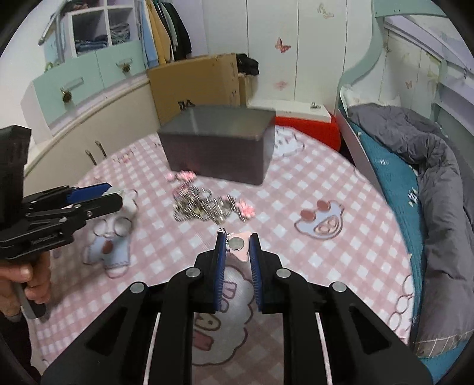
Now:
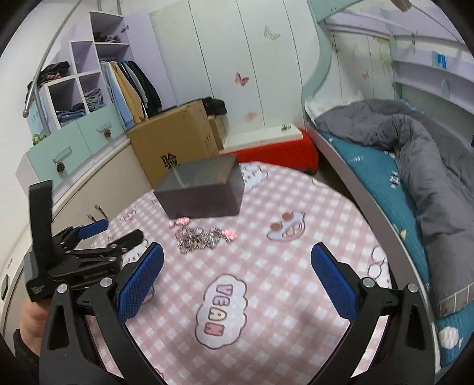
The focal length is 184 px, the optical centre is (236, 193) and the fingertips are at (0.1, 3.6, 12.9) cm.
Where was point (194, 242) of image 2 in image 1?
[196, 209]
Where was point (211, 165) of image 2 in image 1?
[240, 115]
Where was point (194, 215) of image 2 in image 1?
[203, 172]
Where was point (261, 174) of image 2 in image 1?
[296, 143]
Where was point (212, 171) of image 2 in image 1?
[241, 122]
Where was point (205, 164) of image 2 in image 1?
[232, 113]
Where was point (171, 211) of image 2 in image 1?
[175, 160]
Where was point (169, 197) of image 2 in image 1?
[175, 142]
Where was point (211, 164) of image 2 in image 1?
[241, 114]
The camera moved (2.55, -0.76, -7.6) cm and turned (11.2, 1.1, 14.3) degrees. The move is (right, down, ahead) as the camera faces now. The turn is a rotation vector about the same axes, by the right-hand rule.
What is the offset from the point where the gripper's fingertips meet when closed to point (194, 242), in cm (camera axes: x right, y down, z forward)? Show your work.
Match in image 1: (196, 209)
Lens distortion: too large to triangulate
Estimated depth ≈ 27.9 cm
Right of the camera ≈ -6.6 cm
Down from the camera ≈ 7.8 cm
From the fingertips = (right, down, depth) - fingertips = (-6.6, 7.8, 27.9) - (0.1, 3.6, 12.9) = (-6.7, 4.2, 15.0) cm
Between the fingers? no
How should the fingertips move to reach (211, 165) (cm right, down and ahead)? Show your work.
Match in image 1: (240, 115)
Lens distortion: small
With the camera's turn undone = (240, 115) rotated by (-11.2, -1.1, -14.3) degrees = (222, 156)
Disparity in x = 222 - 211 = 11 px
Pixels from centre = 222 - 236 = -14 px
Depth = (focal length · move right - pixels from centre · move ahead) / disparity = (184 · 2.55 - (-14) · (-7.6)) / 11 = (469.2 - 106.4) / 11 = 362.8 / 11 = 33.0 cm
Right of the camera = (x - centre x) · depth / focal length = (211 - 236) · 33.0 / 184 = -4.5 cm
Down from the camera = (y - centre y) · depth / focal length = (165 - 193) · 33.0 / 184 = -5.0 cm
From the fingertips = (right, down, depth) - fingertips = (-4.5, -5.0, 33.0) - (0.1, 3.6, 12.9) = (-4.6, -8.6, 20.1) cm
Between the fingers? no
